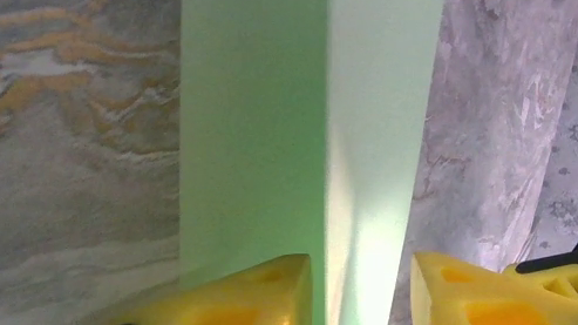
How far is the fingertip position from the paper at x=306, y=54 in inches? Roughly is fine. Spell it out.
Two inches
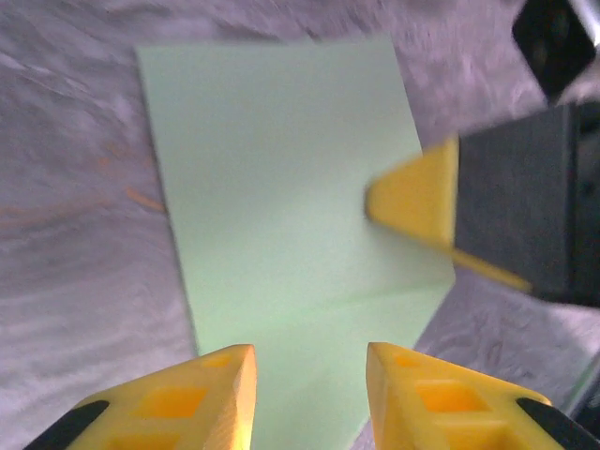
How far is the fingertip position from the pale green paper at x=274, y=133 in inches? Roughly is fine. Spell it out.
Four inches
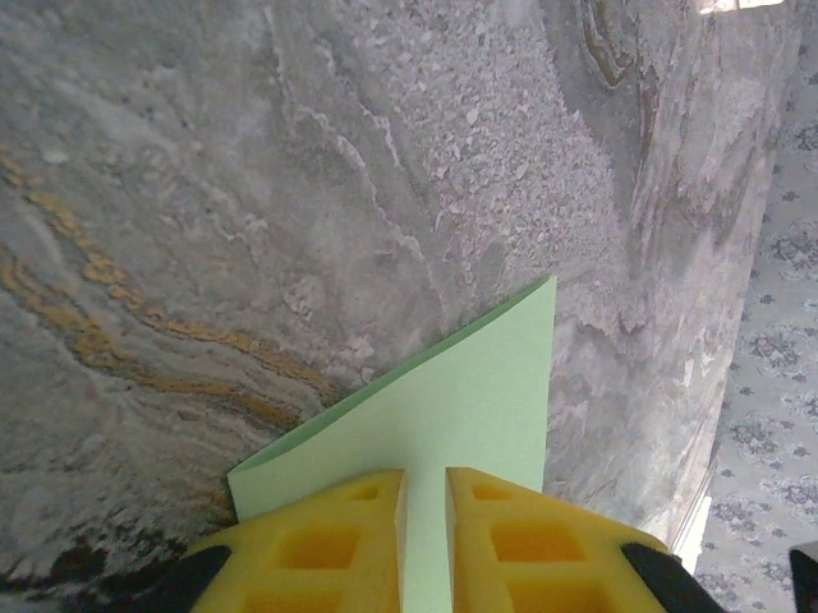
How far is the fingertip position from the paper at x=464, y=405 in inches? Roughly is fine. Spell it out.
One inch
